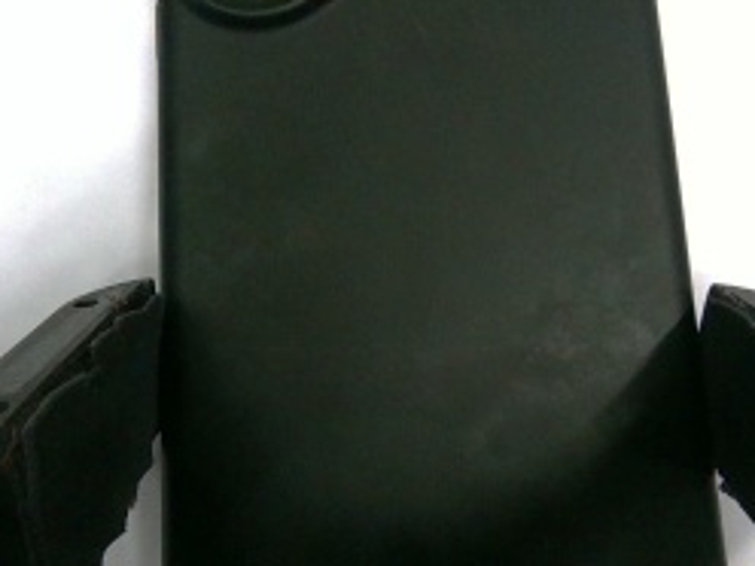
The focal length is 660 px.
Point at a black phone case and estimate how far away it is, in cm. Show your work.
Location: (439, 482)
Opposite edges: (167, 300), (688, 296)
Size in pixels = sqrt((688 - 167)^2 + (300 - 296)^2) = 521 px
True size ≈ 7.3 cm
Distance = focal length * true size / size in pixels = 660 * 7.3 / 521 = 9.2 cm
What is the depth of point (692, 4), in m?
0.130
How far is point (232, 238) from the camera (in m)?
0.095
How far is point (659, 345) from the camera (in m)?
0.088
